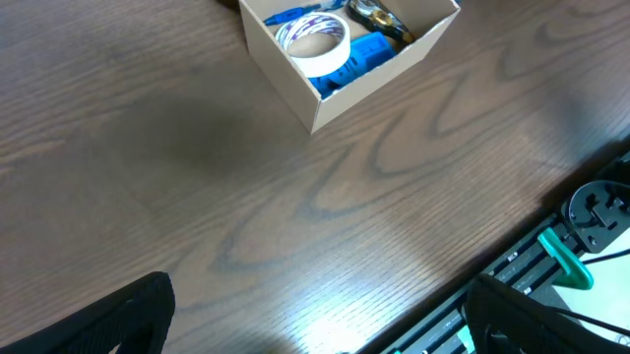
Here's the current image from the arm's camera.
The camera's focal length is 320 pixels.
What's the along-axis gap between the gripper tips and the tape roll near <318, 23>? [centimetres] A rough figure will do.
about 38 centimetres
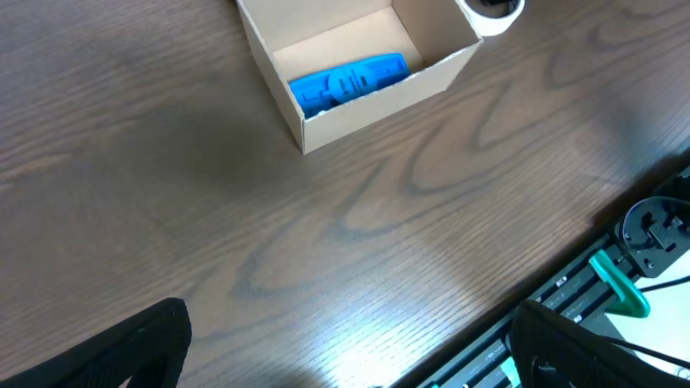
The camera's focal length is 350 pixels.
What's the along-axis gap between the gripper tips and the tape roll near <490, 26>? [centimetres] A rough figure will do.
about 41 centimetres
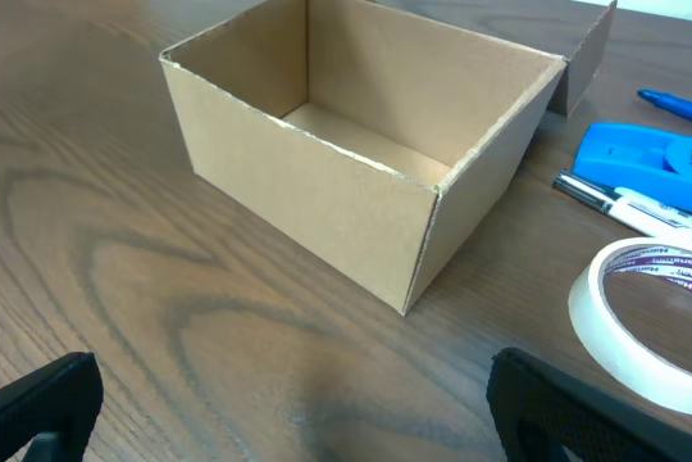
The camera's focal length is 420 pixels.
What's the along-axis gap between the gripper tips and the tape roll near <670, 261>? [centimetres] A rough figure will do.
about 14 centimetres
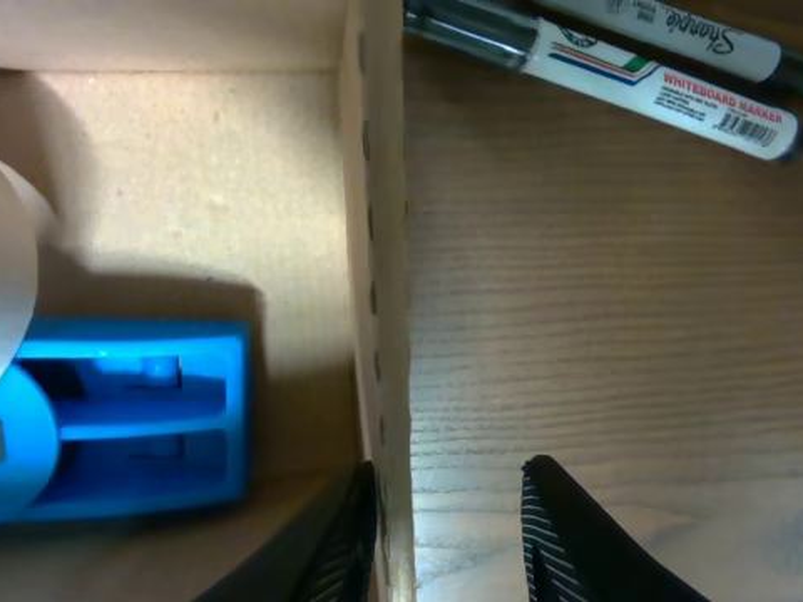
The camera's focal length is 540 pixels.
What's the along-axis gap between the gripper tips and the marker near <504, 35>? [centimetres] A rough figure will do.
about 9 centimetres
